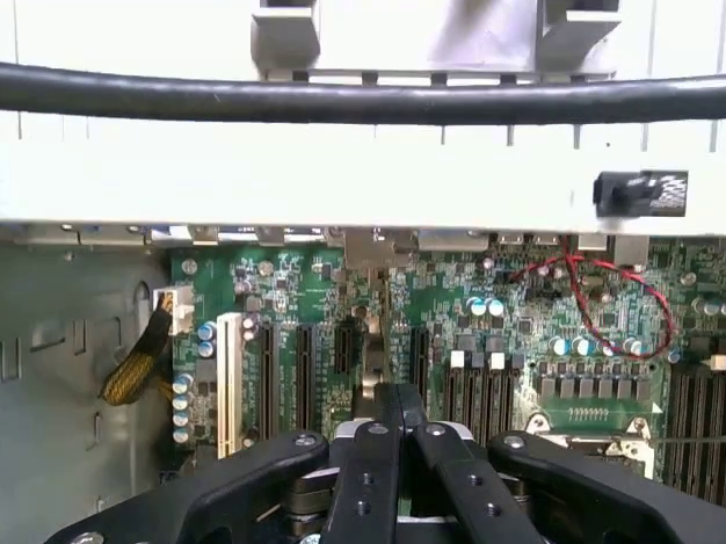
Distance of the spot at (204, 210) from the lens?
about 9.4 centimeters
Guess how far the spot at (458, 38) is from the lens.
about 25.4 centimeters
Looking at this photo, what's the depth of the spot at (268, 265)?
about 24.8 centimeters
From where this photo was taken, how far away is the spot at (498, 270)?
about 24.5 centimeters
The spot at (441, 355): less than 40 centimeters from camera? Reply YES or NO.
YES
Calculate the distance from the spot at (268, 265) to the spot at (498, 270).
about 12.4 centimeters
